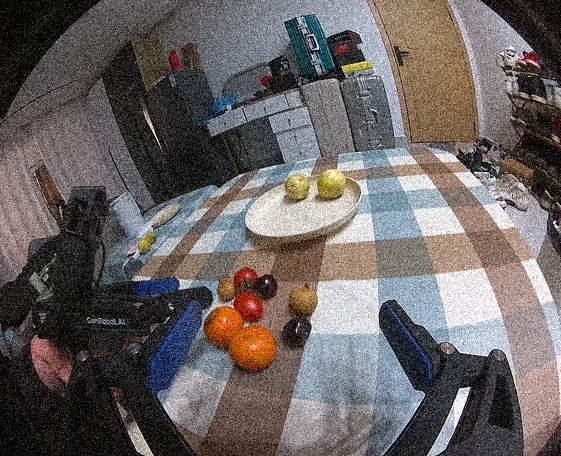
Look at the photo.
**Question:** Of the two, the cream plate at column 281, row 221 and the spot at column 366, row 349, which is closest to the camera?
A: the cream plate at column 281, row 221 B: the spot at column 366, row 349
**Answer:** B

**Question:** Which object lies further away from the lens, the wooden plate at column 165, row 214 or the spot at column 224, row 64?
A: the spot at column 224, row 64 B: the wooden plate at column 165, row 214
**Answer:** A

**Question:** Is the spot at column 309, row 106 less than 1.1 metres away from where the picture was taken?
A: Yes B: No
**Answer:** B

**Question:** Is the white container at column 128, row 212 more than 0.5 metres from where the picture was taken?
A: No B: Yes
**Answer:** B

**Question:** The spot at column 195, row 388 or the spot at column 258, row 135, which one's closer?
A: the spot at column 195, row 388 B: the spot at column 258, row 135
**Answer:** A

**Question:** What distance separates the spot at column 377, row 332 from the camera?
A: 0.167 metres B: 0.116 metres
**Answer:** A

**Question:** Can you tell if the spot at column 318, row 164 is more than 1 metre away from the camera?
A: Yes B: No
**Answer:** B

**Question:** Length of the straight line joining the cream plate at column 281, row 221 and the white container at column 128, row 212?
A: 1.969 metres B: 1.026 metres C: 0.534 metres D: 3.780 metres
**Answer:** B

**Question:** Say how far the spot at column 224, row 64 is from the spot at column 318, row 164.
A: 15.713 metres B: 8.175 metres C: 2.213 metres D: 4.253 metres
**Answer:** C

